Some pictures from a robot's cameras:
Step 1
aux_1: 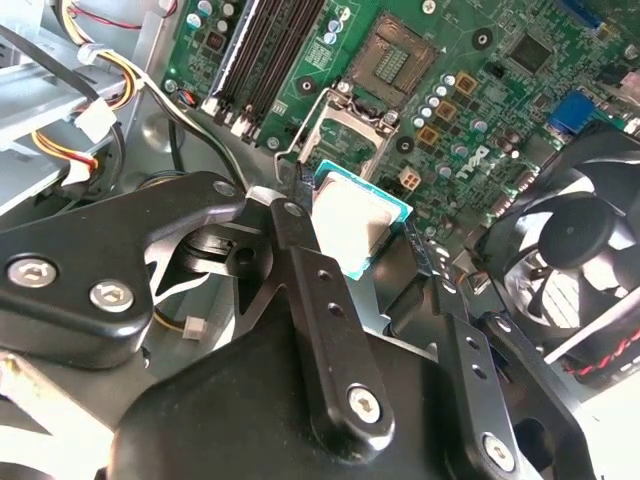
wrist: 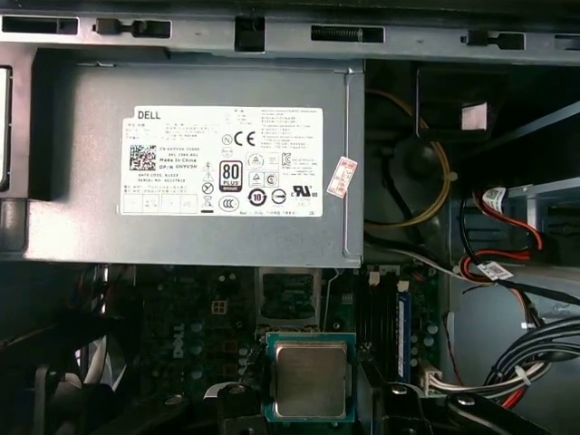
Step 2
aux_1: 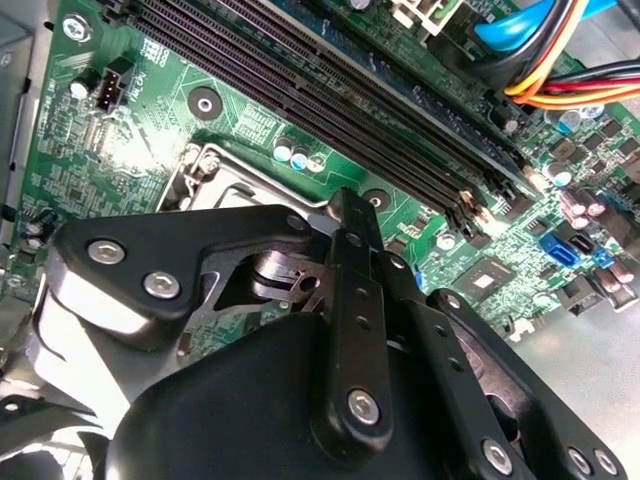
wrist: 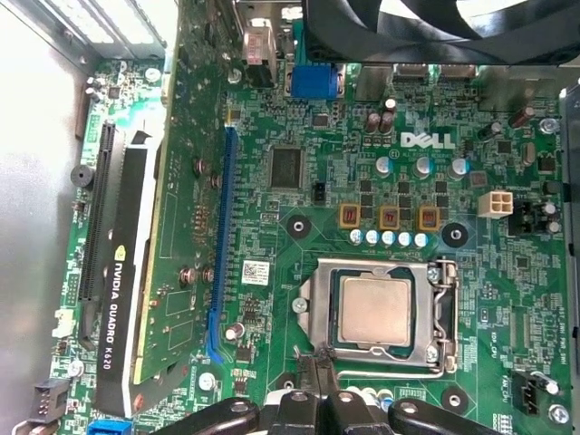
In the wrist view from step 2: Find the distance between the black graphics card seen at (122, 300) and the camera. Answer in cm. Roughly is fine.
11 centimeters

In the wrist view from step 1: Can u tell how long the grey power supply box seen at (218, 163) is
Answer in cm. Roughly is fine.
12 centimeters

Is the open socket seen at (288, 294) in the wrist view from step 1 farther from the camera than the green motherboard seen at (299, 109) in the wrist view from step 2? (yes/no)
yes

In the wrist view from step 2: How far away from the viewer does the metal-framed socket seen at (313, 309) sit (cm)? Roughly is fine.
17 centimeters

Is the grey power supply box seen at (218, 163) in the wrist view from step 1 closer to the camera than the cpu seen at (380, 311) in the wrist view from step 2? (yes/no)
yes

